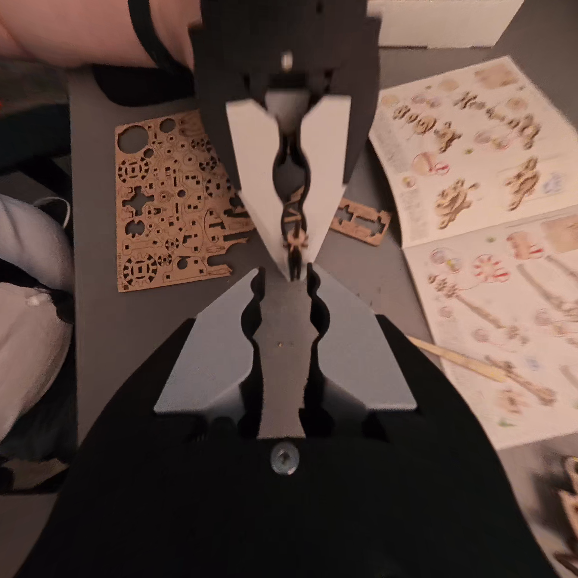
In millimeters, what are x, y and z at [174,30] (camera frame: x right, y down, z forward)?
(-78, -176, 165)

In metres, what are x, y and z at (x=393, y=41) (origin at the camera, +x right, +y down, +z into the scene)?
(0.095, -0.227, 0.222)

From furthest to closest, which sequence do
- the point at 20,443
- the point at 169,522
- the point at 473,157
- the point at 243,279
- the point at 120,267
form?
1. the point at 20,443
2. the point at 120,267
3. the point at 473,157
4. the point at 243,279
5. the point at 169,522

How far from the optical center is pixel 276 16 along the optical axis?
10.6cm

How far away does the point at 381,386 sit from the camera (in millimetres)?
68

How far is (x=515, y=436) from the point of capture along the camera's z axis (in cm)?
16.8

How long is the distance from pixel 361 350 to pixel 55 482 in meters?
0.550

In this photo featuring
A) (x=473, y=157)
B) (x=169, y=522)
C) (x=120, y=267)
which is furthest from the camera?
(x=120, y=267)

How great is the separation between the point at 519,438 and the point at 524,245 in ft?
0.460

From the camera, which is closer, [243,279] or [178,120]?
[243,279]

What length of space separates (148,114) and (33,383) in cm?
32.6

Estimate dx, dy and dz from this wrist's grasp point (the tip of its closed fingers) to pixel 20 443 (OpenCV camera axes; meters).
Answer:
(-0.342, 0.211, 0.157)

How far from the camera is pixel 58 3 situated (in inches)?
7.30

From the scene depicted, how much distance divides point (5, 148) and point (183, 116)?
383mm

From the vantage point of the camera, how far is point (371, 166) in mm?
211

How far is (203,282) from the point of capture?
0.677ft

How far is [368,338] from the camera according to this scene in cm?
8.4

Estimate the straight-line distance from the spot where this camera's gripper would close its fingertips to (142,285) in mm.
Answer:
135

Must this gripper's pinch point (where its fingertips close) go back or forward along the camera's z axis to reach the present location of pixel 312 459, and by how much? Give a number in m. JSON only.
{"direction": "back", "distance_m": 0.103}

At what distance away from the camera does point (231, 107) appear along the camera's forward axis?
0.397 ft

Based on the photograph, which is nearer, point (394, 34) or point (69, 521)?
point (69, 521)

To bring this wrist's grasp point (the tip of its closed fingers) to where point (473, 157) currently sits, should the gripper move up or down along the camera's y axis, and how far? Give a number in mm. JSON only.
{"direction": "up", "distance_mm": 88}

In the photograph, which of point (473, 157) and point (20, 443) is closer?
point (473, 157)

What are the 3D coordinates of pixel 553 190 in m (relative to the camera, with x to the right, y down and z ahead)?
(0.201, -0.075, 0.184)

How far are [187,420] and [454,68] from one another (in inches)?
12.98

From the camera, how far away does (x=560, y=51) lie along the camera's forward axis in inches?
8.33

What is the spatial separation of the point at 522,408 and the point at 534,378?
0.023 metres
